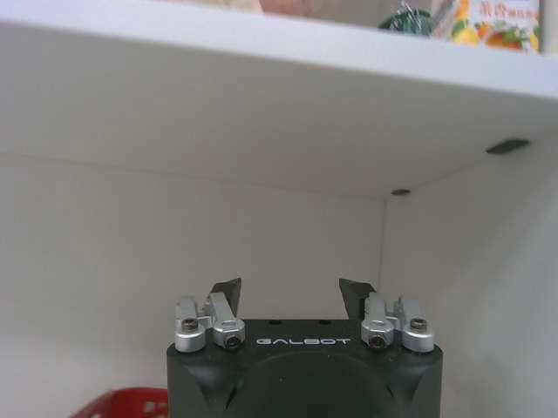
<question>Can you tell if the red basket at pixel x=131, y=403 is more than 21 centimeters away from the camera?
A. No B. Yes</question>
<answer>B</answer>
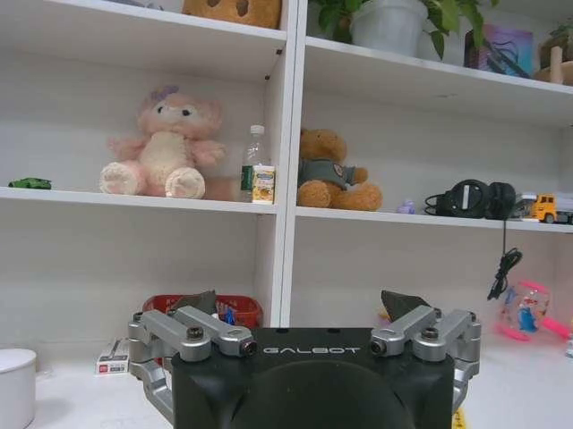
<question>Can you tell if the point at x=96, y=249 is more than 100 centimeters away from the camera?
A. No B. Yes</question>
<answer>A</answer>
